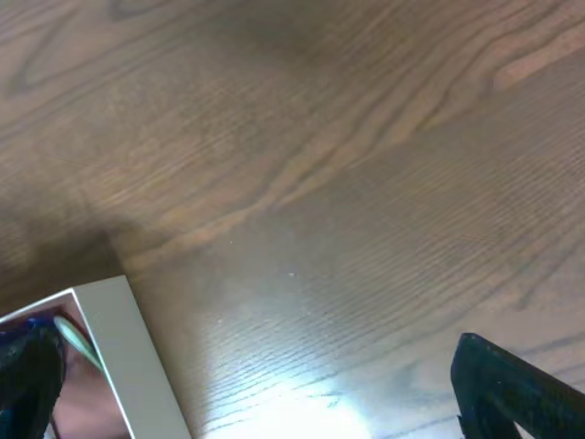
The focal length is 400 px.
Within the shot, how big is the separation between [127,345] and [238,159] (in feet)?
0.648

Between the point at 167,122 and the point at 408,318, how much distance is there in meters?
0.296

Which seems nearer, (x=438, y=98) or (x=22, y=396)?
(x=22, y=396)

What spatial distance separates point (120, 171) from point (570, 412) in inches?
15.56

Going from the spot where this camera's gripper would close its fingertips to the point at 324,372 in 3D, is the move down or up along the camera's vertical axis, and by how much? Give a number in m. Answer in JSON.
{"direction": "down", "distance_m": 0.107}

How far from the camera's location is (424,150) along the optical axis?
0.373 m

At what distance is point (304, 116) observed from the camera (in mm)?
379

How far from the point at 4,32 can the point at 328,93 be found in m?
0.356

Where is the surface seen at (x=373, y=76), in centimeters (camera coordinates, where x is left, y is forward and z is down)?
(-7.5, 37.7, -13.4)

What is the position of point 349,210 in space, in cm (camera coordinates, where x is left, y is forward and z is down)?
(-5.2, 37.4, -0.9)

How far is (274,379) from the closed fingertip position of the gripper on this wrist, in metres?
0.300

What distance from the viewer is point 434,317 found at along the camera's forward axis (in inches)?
14.46

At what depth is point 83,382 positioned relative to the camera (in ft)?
1.236

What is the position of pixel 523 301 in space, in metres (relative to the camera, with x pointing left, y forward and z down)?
(-0.201, 0.365, 0.072)

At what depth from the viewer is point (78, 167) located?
388 mm

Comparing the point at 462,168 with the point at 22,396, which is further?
the point at 462,168

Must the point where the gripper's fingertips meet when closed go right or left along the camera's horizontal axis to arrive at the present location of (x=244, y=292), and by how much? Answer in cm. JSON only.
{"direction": "left", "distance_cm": 3.7}

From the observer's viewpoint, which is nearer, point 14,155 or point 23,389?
point 23,389

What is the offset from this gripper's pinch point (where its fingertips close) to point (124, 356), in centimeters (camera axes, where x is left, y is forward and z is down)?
(13.3, 22.9, 8.2)

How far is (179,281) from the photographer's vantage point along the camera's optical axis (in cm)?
37.9

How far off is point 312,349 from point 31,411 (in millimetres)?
311

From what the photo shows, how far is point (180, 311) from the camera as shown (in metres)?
0.377

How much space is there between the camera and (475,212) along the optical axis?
0.369m

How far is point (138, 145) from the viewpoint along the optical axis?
386 millimetres

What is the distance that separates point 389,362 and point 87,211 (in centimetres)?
32.8
